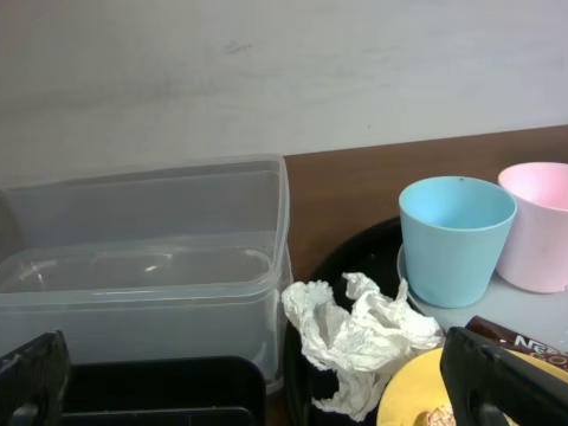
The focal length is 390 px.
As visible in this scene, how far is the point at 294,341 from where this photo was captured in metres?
0.277

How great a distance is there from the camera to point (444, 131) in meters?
0.621

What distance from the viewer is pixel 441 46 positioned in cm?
55.5

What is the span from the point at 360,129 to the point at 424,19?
0.560ft

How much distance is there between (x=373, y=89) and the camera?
1.909 ft

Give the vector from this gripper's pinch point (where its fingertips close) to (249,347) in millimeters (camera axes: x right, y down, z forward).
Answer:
(-15, 52, 150)

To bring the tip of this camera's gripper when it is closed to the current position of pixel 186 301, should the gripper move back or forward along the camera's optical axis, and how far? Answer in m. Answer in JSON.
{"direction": "forward", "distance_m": 0.119}

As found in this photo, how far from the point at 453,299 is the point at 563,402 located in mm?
258

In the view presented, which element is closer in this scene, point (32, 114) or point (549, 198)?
point (549, 198)

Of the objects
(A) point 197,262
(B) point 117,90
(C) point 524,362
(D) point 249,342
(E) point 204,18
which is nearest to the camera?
(C) point 524,362

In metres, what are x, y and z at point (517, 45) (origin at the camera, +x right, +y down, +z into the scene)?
(0.328, -0.236, 0.559)

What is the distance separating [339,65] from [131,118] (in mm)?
326

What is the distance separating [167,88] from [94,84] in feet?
0.364

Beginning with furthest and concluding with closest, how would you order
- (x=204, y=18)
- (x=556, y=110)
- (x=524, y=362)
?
1. (x=556, y=110)
2. (x=204, y=18)
3. (x=524, y=362)

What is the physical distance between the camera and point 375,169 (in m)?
0.554

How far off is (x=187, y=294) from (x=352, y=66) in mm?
461

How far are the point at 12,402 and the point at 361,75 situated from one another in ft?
1.899

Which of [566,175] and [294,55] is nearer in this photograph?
[566,175]

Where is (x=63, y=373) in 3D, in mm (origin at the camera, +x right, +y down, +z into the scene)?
(-53, 39, 89)

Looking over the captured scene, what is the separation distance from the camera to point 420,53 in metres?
0.559

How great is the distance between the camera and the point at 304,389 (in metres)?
0.255

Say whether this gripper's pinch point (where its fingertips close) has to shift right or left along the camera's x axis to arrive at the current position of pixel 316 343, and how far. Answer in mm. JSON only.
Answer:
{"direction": "right", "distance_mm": 28}

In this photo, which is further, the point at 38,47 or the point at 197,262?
the point at 38,47

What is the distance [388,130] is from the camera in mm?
617

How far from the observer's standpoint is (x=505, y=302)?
1.031 ft

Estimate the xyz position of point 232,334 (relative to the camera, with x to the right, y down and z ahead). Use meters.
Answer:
(-0.032, 0.075, 0.235)

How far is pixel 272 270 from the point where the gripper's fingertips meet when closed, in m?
0.127
